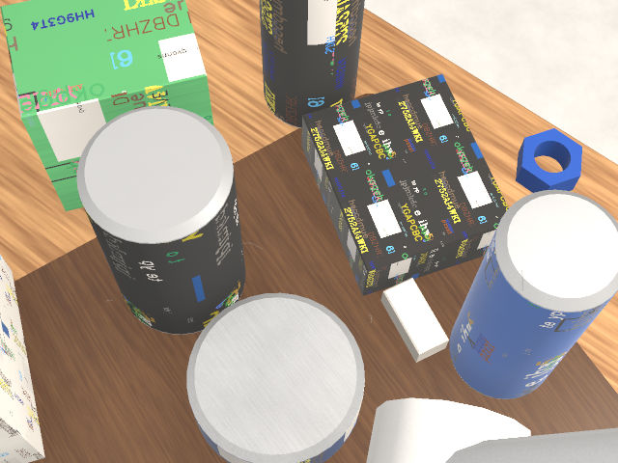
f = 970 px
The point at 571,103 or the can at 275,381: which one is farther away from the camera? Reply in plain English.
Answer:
Between the point at 571,103 and the can at 275,381, the one lying at greater depth is the point at 571,103.
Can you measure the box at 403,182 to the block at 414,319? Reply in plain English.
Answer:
The real-world distance between the box at 403,182 and the block at 414,319 is approximately 7.1 centimetres.
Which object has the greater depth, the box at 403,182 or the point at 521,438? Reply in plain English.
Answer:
As for the box at 403,182 and the point at 521,438, the farther away is the box at 403,182.
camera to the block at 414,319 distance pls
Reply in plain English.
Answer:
The estimated depth of the block at 414,319 from the camera is 49.4 centimetres.
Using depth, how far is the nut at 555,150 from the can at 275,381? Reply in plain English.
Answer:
The direct distance between the nut at 555,150 and the can at 275,381 works out to 21.2 centimetres.
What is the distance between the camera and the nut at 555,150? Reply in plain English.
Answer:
In camera coordinates, the nut at 555,150 has a depth of 54.6 centimetres.
